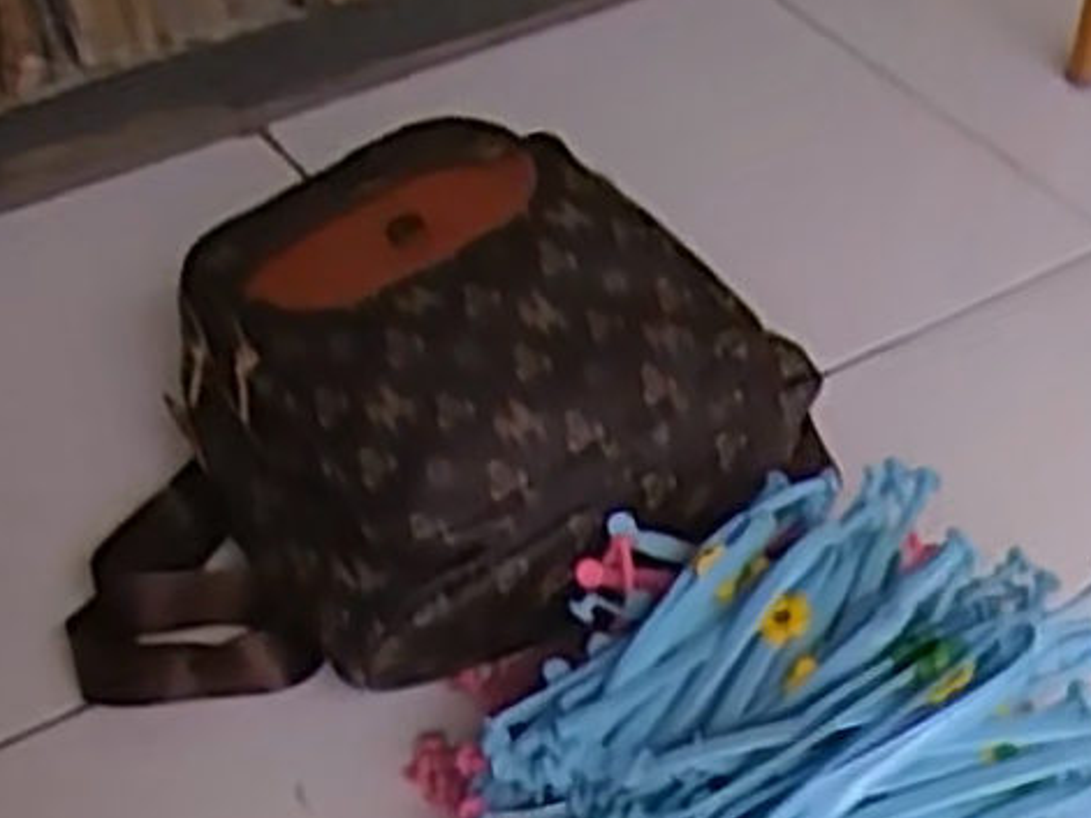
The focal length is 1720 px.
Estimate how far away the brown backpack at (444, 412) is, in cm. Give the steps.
Edges: (77, 682), (759, 315)
Actual size ≈ 37.6 cm
Size in pixels = √((759 − 77)² + (682 − 315)²) = 774 px
Depth = focal length × actual size / size in pixels = 1720 × 37.6 / 774 = 83.6 cm
